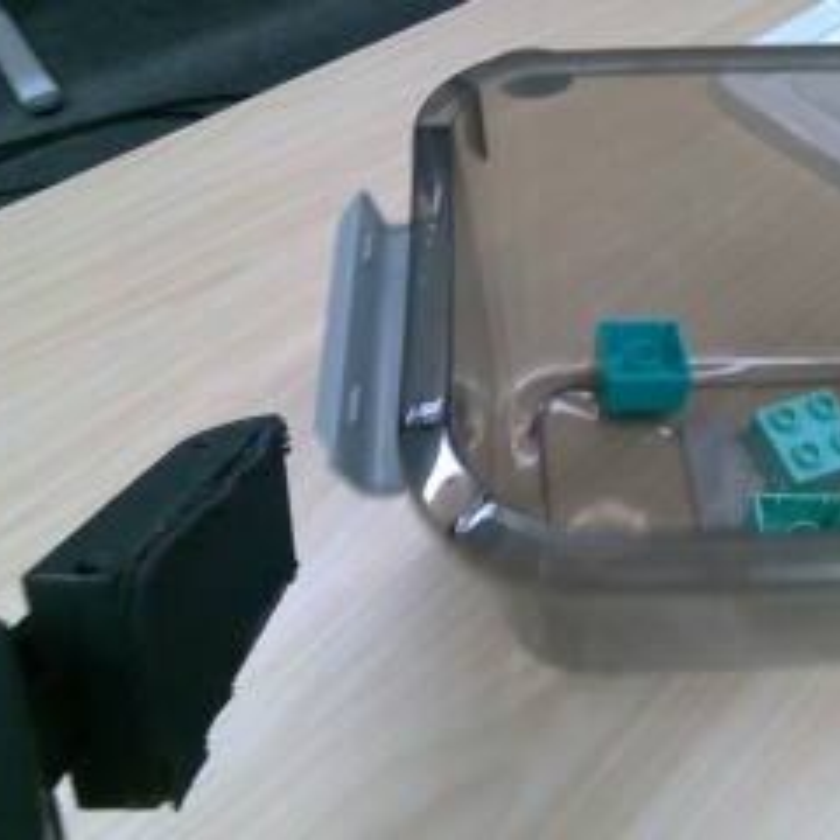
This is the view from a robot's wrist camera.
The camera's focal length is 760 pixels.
### For a 70 millimetres opening, is the small teal plastic stud brick seen at (642, 348) narrow enough? Yes or no?
yes

